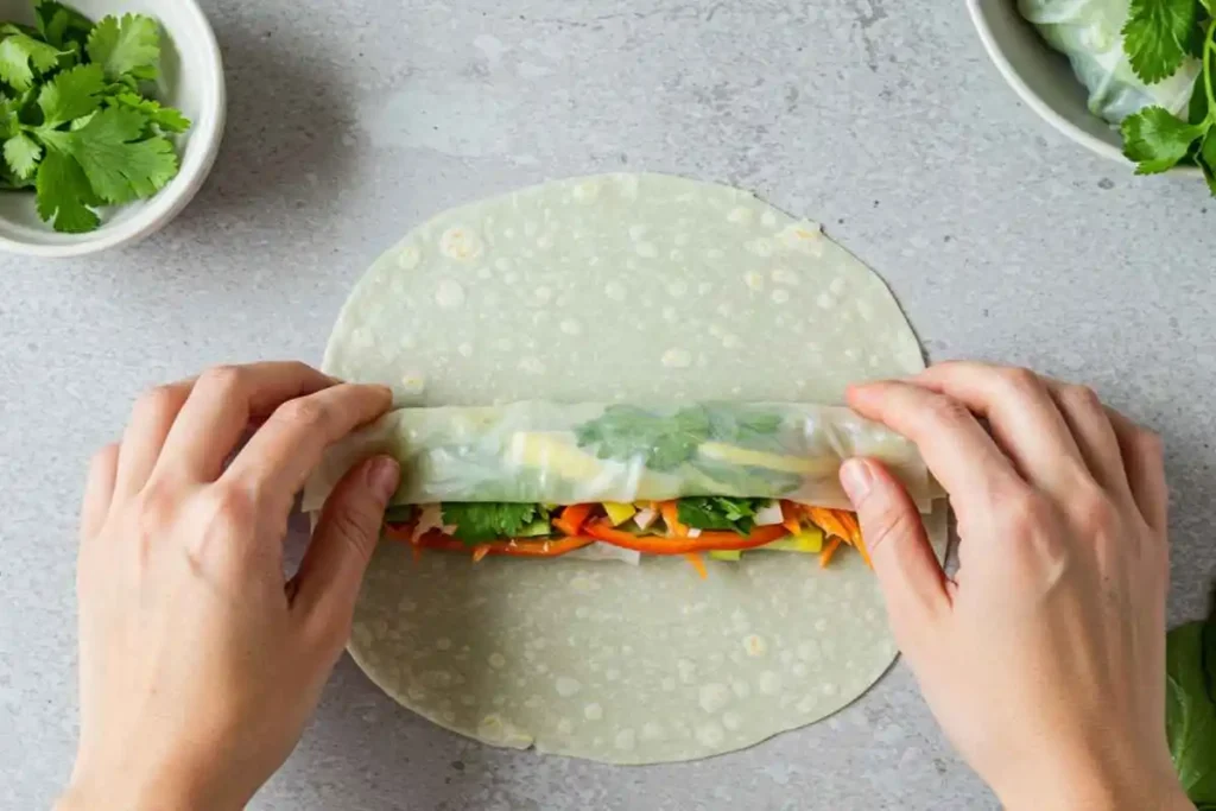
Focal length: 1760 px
Prompt: How broad is the large flour tortilla at (621,341)? A rough figure will do. Tell me briefly.
Response: About 230 millimeters.

Prompt: Along whichever side is longest, how long is the rice paper wrapper at (625,455)? A rough figure will do. Tell me briefly.
Response: I'd put the rice paper wrapper at (625,455) at 222 millimeters.

Prompt: camera to the large flour tortilla at (621,341) distance pls
A rough figure will do. Tell me briefly.
Response: That's 693 millimeters.

Prompt: How long is the red bell pepper strip at (685,543)? A rough figure will do. Tell me briefly.
Response: That's around 77 millimeters.

